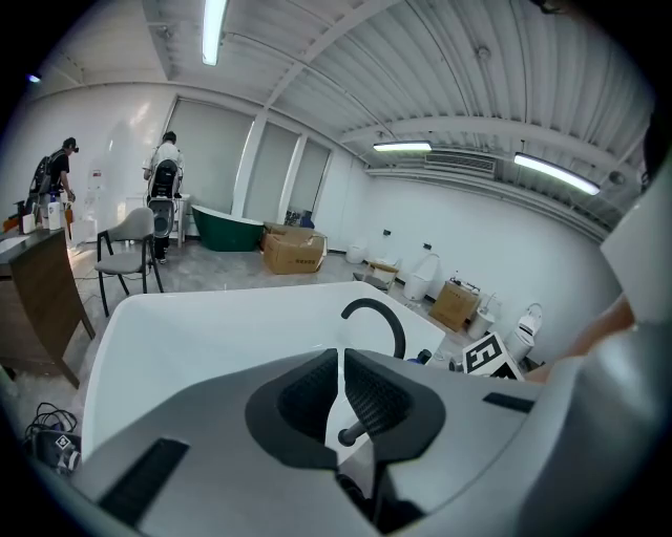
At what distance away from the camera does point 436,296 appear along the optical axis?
318.9cm

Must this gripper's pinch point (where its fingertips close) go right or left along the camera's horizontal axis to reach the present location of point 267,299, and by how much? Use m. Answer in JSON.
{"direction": "left", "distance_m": 0.389}

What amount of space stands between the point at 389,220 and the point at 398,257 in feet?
3.416

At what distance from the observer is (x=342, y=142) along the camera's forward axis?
303.4 centimetres

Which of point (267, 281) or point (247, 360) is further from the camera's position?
point (267, 281)

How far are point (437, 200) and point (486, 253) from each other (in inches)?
62.06

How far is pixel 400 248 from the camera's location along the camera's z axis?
3850 millimetres

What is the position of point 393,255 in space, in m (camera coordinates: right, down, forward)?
(1.401, -0.381, 3.997)

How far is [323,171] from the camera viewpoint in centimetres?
360.4

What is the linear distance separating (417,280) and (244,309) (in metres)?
2.924

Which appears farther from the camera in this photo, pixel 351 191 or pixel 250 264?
pixel 351 191

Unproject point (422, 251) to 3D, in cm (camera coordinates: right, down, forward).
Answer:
(193.7, -43.9, 343.8)

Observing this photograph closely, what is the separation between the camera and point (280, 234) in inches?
108.93

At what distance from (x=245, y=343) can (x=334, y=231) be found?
399.9 cm

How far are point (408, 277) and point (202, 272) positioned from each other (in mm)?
3401

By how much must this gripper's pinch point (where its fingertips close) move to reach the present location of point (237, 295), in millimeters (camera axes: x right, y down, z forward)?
(-502, 70, 584)

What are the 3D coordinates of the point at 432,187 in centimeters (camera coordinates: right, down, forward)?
(219.5, -196.8, 320.4)

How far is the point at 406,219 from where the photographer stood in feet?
12.157

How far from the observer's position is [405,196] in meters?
3.699

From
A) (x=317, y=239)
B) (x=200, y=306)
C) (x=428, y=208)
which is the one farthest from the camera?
(x=428, y=208)

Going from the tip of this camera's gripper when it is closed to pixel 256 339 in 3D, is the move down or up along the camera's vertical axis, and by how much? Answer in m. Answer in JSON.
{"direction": "down", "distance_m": 0.320}

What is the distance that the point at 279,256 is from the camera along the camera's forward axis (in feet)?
7.111

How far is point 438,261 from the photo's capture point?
2.999 metres

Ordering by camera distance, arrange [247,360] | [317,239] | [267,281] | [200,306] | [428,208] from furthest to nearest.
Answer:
[428,208] → [317,239] → [267,281] → [247,360] → [200,306]

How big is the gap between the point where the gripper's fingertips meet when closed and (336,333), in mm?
1193

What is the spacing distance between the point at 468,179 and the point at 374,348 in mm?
3330

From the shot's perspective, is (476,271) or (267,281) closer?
(267,281)
